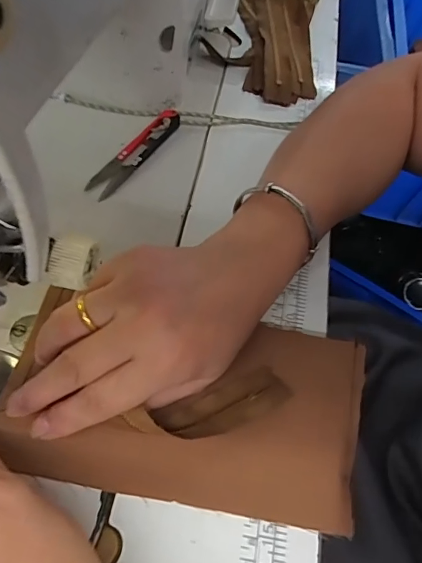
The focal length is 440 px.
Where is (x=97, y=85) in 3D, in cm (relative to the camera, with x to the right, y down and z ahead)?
(-9.3, -16.0, 36.3)

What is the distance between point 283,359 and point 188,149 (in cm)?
19.5

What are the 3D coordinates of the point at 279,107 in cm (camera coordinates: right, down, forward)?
(6.4, -16.2, 40.8)

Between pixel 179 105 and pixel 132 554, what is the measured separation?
13.04 inches

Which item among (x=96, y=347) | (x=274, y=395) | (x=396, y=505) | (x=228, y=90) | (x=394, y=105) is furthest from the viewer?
(x=228, y=90)

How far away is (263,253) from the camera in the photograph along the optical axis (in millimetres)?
261

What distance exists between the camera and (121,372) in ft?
0.732

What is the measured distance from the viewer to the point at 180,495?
24.0 centimetres

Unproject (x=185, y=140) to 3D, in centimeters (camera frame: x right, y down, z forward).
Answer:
(-2.2, -12.1, 37.9)

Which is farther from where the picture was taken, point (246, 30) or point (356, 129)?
point (246, 30)

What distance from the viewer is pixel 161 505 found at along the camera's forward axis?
0.774 feet

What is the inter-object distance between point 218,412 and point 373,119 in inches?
9.26

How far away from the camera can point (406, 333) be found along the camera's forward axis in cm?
53.7

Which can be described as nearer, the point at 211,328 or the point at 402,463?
the point at 211,328

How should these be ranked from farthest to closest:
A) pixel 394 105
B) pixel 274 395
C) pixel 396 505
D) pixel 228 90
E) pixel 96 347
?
1. pixel 228 90
2. pixel 396 505
3. pixel 394 105
4. pixel 274 395
5. pixel 96 347

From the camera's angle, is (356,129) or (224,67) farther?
(224,67)

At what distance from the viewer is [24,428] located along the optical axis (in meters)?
0.246

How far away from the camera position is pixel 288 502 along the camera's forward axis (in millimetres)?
243

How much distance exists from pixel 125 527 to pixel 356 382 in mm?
157

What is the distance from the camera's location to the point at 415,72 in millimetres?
315

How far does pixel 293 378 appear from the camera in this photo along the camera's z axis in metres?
0.275

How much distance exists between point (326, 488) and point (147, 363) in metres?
0.128
